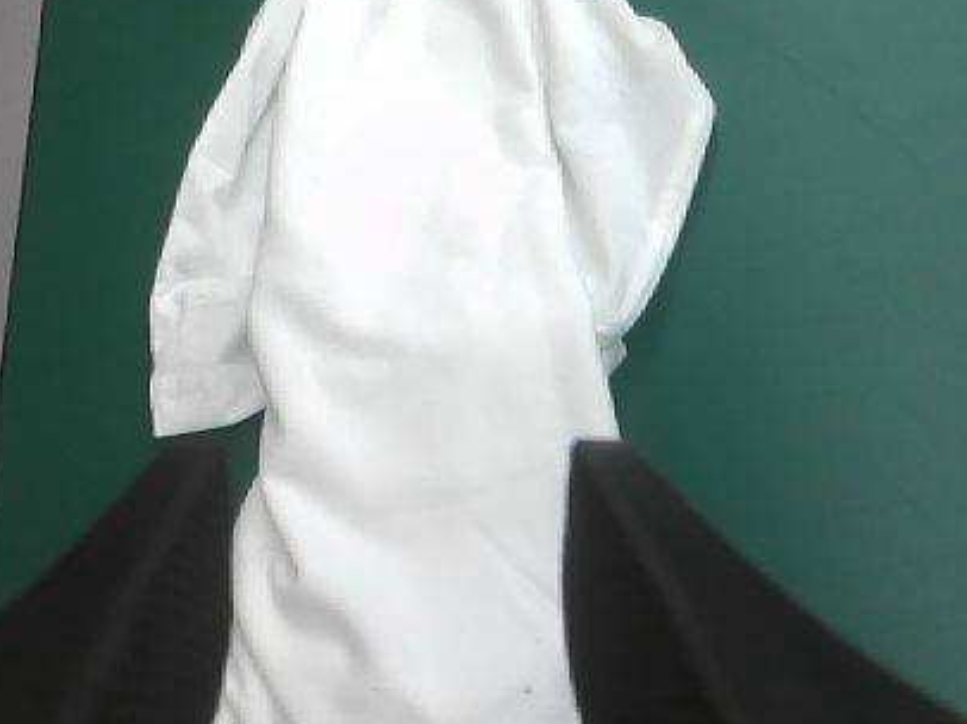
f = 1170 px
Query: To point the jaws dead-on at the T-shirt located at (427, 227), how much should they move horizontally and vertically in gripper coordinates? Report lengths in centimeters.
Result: 1.6 centimetres right and 10.8 centimetres down
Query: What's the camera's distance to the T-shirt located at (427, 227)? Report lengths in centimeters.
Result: approximately 49.2 centimetres
